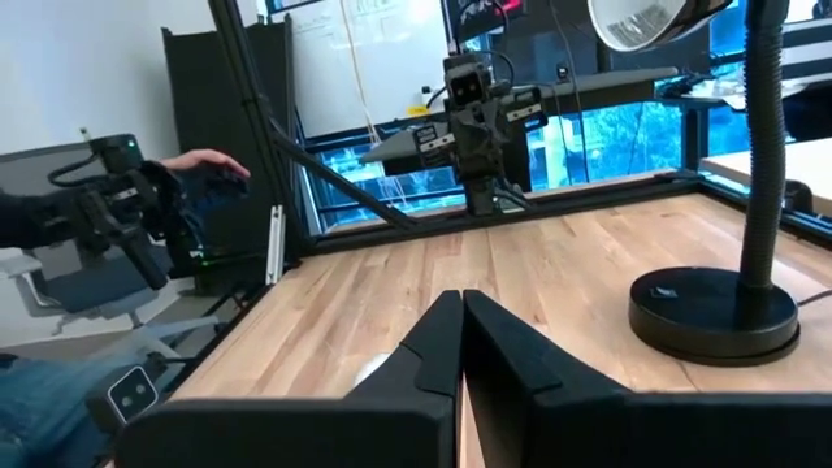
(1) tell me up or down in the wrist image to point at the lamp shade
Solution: Up.
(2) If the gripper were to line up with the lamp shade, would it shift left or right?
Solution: Right.
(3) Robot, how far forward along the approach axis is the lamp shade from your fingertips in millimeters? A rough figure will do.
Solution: Approximately 245 mm.
